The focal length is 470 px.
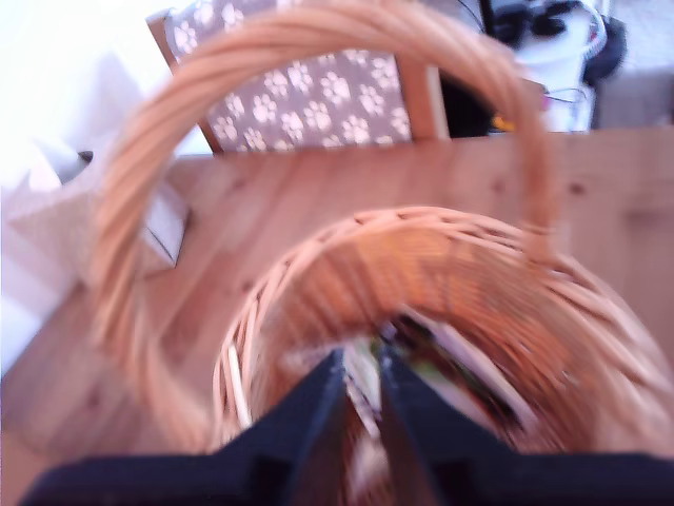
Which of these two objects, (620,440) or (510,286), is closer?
(620,440)

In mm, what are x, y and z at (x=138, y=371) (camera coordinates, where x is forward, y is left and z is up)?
(164, 70, -39)

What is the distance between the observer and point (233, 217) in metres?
0.540

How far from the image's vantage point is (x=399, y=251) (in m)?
0.285

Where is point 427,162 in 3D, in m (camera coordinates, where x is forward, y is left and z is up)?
(0.472, -0.082, 0.095)

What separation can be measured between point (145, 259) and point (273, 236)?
142mm

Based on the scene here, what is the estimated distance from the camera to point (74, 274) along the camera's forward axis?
1.733 feet

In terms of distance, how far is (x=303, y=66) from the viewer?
1.659ft

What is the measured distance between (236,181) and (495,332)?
408mm

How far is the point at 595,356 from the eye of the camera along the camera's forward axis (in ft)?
0.609

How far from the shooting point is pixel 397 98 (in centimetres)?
47.7

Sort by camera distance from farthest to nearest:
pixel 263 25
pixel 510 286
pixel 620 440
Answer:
pixel 510 286 > pixel 620 440 > pixel 263 25

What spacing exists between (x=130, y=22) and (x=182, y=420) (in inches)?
23.58

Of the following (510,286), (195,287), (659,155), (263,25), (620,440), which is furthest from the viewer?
(195,287)

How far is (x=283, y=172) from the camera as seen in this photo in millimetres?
559

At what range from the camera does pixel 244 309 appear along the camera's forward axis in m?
0.262

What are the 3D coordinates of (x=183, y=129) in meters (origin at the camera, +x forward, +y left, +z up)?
(0.130, 0.044, 0.035)

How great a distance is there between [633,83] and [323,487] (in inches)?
66.20

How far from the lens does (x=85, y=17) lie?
21.90 inches

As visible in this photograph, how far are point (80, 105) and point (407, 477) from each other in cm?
61.0

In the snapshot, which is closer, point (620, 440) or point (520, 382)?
point (620, 440)
